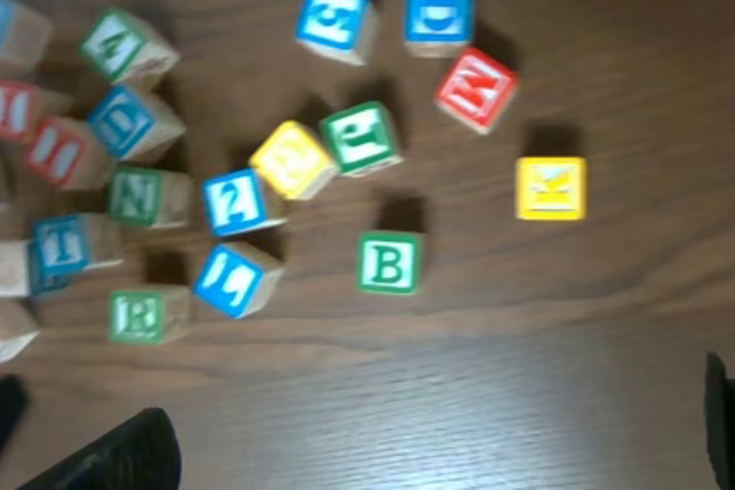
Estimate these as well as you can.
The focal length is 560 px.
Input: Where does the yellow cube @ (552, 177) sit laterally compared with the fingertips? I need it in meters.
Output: Right: 0.060 m
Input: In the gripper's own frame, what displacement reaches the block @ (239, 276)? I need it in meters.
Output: Left: 0.100 m; down: 0.068 m; forward: 0.186 m
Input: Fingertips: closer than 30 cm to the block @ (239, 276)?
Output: Yes
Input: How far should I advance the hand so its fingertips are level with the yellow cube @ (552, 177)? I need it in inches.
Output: 7.4 in
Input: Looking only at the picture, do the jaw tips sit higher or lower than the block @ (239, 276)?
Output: Lower
